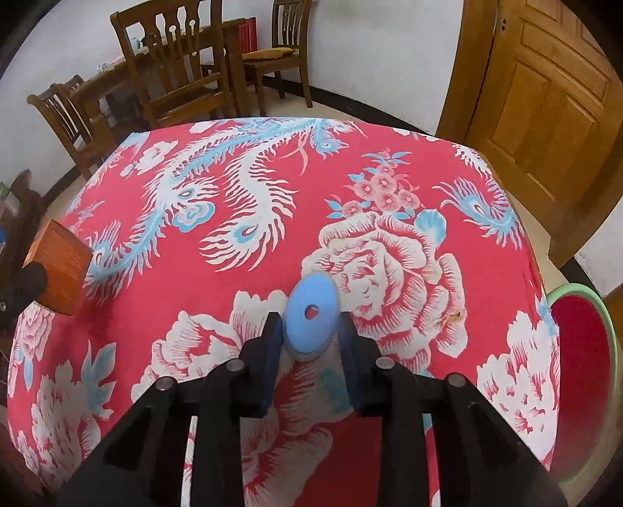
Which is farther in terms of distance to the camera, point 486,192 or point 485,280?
point 486,192

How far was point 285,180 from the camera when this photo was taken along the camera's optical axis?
0.196 m

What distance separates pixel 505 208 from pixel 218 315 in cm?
26.9

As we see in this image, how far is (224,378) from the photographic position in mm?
68

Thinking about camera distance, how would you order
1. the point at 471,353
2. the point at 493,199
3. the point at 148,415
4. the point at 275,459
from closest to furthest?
the point at 148,415 → the point at 275,459 → the point at 471,353 → the point at 493,199

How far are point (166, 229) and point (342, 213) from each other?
0.467ft

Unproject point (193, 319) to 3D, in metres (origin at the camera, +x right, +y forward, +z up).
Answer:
(-0.071, 0.131, -0.037)

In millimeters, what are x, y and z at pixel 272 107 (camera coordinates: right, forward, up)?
(-273, 1517, 1123)

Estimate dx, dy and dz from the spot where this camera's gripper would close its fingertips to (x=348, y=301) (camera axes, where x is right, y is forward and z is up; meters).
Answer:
(0.022, 0.007, 0.011)

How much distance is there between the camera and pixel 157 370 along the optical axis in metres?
0.112

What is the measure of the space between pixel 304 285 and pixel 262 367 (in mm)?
66

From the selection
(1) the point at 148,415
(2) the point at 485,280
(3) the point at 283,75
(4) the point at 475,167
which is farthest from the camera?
(3) the point at 283,75

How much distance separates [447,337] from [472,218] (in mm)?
113

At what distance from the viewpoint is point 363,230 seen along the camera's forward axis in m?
0.165

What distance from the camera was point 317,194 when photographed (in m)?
0.185

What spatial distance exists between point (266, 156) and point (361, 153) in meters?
0.094

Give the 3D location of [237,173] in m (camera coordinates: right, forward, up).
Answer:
(-0.066, 0.204, 0.078)

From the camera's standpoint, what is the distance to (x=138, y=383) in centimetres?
10.6

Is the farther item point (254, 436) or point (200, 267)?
point (200, 267)

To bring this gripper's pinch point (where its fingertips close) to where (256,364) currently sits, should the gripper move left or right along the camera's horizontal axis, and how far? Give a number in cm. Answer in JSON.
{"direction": "left", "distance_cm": 2.0}

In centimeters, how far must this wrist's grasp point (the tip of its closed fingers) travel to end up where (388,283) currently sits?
5.4

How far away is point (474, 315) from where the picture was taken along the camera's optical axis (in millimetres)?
126

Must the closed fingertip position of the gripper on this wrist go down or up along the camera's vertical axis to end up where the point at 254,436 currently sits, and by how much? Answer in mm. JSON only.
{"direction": "down", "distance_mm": 55}

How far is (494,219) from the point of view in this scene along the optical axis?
0.172 m

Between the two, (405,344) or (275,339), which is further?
(405,344)

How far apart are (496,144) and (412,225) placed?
1384 millimetres

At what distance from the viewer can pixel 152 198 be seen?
195 millimetres
